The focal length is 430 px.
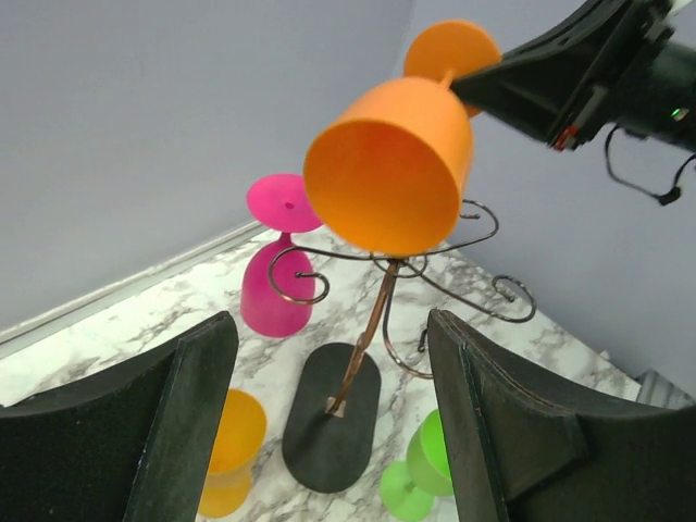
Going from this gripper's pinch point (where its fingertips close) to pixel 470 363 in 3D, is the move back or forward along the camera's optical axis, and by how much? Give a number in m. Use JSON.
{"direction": "back", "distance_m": 0.050}

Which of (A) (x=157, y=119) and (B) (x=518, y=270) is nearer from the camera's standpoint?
(A) (x=157, y=119)

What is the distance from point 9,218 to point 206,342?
0.53 meters

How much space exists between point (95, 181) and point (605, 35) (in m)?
0.57

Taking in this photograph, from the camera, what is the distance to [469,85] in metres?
0.31

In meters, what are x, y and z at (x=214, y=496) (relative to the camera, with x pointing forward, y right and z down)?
(0.480, -0.156, 0.261)

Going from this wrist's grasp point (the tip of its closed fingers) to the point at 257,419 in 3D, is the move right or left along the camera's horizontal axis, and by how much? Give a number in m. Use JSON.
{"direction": "left", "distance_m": 0.087}

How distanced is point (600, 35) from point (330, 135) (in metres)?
0.19

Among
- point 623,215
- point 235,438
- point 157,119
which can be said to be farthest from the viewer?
point 623,215

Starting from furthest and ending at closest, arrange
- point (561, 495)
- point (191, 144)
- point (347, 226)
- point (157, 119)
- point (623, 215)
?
point (623, 215), point (191, 144), point (157, 119), point (347, 226), point (561, 495)

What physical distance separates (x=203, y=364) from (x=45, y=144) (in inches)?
19.79

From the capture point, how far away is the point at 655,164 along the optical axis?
663mm

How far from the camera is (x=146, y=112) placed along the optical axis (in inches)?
21.43

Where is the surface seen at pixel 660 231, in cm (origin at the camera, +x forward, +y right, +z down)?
(70.5, 51.6, -6.0)

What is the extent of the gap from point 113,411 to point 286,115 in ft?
2.40

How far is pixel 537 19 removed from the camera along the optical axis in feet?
2.27

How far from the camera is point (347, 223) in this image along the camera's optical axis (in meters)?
0.24

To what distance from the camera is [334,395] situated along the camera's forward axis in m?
0.61

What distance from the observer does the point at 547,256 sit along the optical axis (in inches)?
33.58

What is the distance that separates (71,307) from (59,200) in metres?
0.18

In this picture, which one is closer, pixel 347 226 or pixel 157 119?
pixel 347 226

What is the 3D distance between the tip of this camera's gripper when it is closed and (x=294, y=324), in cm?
32.3

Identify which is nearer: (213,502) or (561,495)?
(561,495)

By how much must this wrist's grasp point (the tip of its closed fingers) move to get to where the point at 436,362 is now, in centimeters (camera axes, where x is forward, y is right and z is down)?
(-1.1, 3.5, 1.3)

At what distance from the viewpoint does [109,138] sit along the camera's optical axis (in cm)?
53.0

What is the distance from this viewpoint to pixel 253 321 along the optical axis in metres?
0.46

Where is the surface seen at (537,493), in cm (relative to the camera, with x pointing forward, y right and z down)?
(6.6, 2.9, 3.5)
